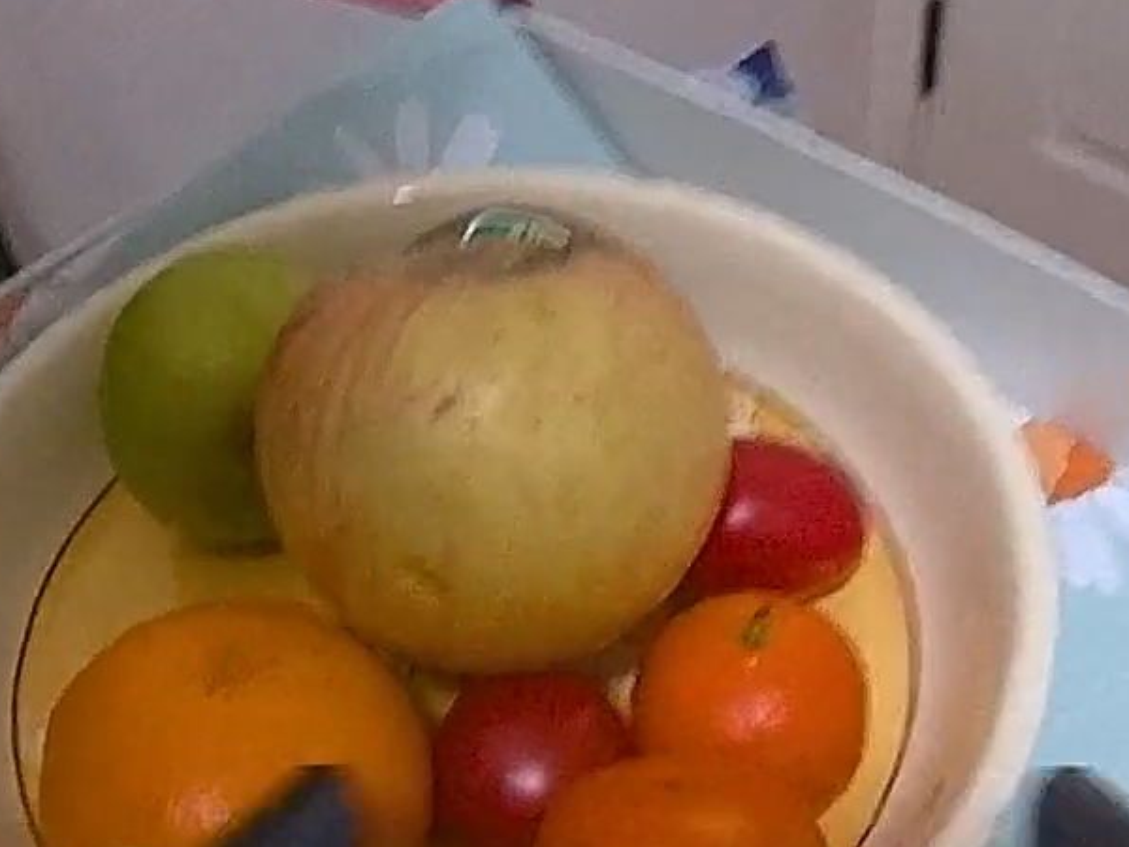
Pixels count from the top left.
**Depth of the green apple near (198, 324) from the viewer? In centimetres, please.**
23.0 centimetres

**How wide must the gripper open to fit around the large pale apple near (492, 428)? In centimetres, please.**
6.8 centimetres

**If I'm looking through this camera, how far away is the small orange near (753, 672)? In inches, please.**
8.1 inches

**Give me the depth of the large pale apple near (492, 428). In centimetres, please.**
18.3 centimetres

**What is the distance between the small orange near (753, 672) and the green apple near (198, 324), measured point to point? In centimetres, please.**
11.1 centimetres

